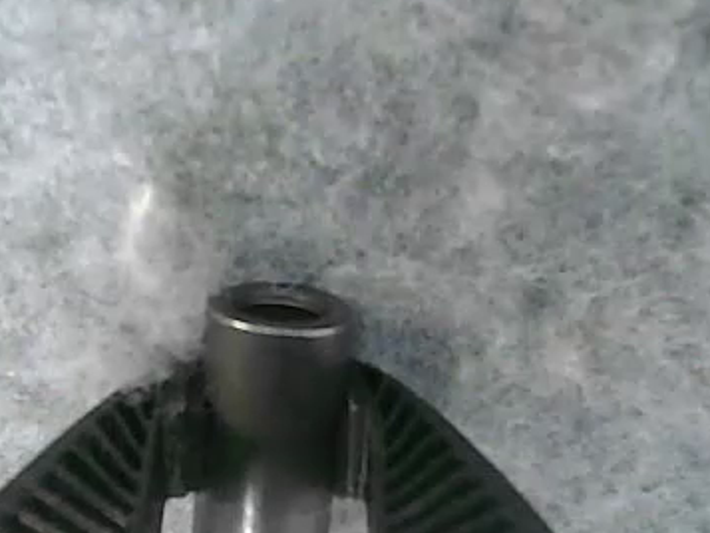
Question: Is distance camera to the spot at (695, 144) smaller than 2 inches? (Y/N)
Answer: N

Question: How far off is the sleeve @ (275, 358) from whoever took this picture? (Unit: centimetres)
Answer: About 10.5 centimetres from the camera.

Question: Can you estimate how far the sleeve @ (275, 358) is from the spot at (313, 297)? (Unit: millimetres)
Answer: The distance is about 13 millimetres.

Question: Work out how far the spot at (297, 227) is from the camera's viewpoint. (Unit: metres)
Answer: Depth: 0.114 metres.

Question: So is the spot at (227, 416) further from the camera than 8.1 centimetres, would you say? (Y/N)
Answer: Y

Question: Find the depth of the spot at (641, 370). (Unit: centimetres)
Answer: Maybe 12.0 centimetres.

